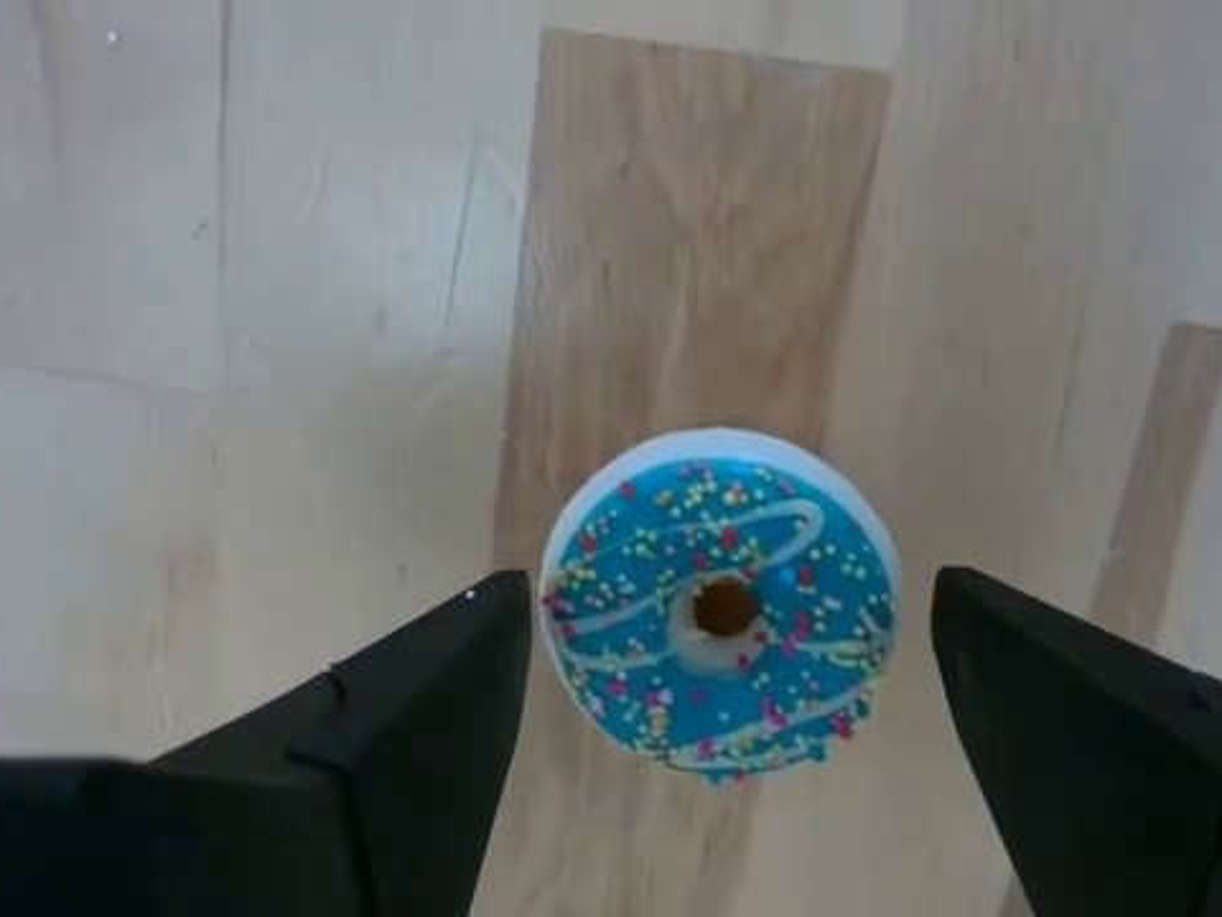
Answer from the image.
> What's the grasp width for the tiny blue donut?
4.6 cm.
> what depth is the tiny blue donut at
10.4 cm.
